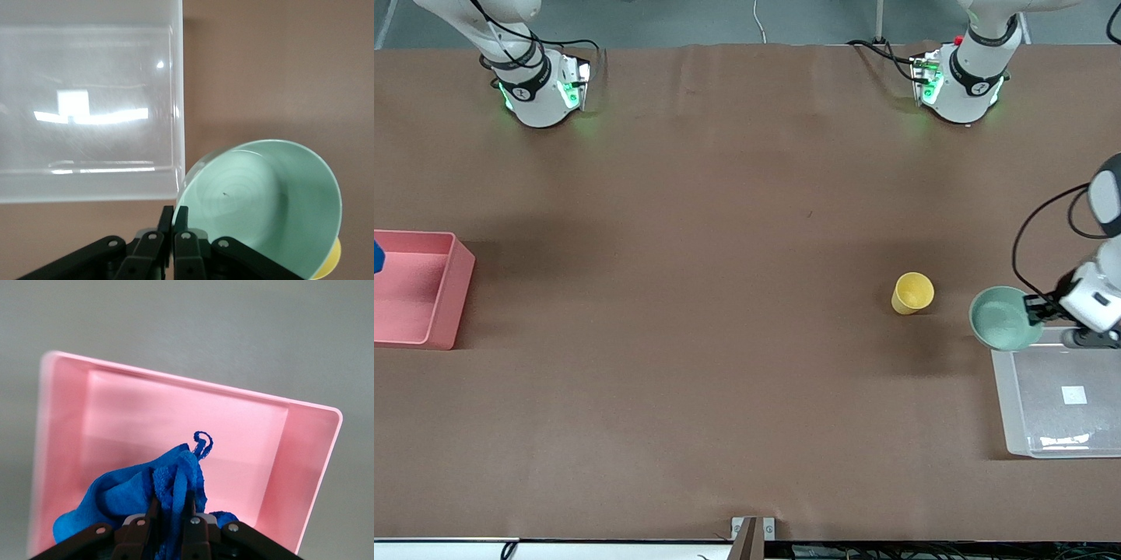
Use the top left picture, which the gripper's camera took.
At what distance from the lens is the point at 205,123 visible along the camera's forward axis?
1.149ft

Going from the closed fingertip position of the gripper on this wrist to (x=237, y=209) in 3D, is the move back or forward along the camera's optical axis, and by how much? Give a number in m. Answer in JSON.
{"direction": "forward", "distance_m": 0.024}

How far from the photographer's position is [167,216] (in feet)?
0.47

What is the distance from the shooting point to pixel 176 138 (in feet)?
1.15

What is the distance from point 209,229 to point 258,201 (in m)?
0.05

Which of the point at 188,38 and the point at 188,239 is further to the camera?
the point at 188,38

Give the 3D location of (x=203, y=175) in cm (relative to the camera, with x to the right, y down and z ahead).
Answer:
(1.2, 2.6, 17.8)

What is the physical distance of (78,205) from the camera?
353 millimetres

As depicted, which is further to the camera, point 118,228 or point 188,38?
point 118,228

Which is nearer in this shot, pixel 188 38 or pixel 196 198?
pixel 196 198

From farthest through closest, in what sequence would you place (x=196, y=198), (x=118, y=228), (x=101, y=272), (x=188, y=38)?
(x=118, y=228)
(x=188, y=38)
(x=196, y=198)
(x=101, y=272)

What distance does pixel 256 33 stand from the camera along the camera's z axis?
1.118 ft

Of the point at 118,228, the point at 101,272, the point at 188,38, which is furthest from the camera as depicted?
the point at 118,228

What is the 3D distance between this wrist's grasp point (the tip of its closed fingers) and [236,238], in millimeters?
60

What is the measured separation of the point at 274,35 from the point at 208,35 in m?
0.10

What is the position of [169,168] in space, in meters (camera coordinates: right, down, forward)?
(-0.031, 0.040, 0.356)

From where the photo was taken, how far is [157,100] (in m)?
0.34

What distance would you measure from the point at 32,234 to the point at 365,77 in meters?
0.58

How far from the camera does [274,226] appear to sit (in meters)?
0.19

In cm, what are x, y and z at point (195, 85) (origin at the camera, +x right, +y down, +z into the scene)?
(1.0, -8.7, 34.4)

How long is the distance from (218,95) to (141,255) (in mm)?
286

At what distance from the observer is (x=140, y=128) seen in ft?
1.14

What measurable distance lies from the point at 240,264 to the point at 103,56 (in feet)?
1.09

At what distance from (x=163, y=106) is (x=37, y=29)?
0.21 meters

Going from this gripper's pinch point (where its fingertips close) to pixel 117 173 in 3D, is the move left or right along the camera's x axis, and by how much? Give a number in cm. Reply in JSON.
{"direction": "left", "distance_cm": 10.0}

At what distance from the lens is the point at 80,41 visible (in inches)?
12.94

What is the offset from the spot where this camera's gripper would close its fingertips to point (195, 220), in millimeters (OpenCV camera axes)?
(16, 1, 19)
